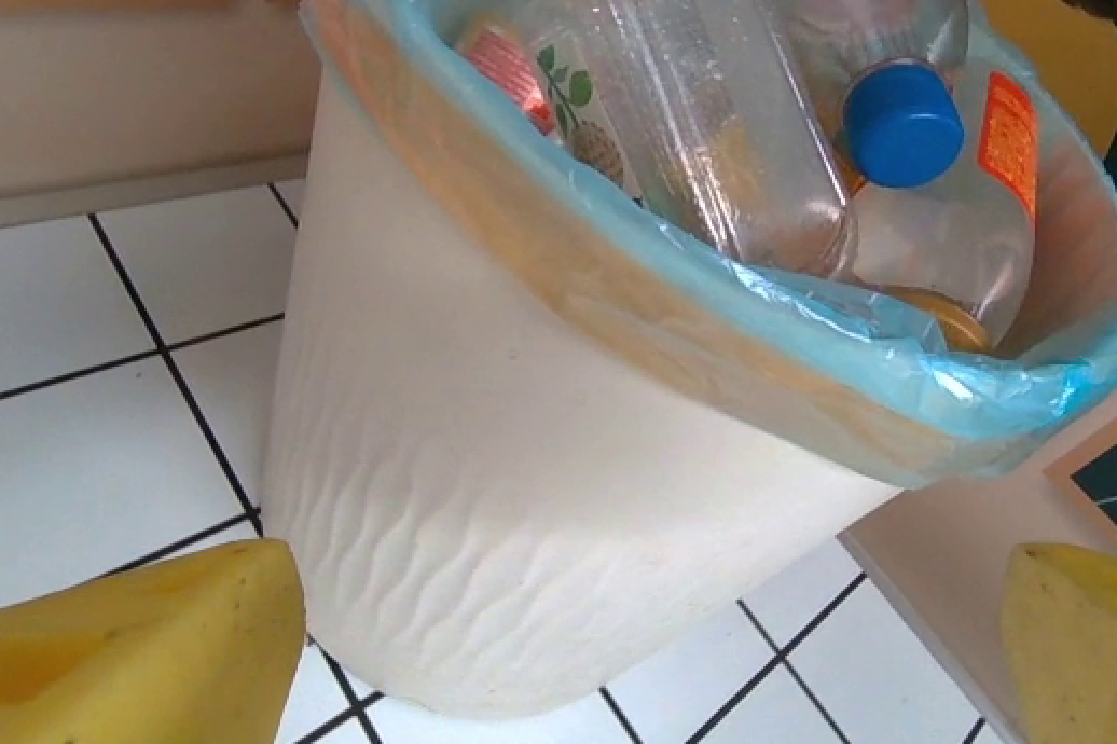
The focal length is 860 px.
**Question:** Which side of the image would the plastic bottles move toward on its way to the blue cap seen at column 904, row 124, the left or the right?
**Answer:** right

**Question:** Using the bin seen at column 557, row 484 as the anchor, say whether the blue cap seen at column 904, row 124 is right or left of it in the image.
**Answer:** right

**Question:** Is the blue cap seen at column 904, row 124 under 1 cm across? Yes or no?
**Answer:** No

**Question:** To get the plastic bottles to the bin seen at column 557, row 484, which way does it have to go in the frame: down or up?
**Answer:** down

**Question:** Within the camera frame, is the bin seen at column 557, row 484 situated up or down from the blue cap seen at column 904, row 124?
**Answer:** down

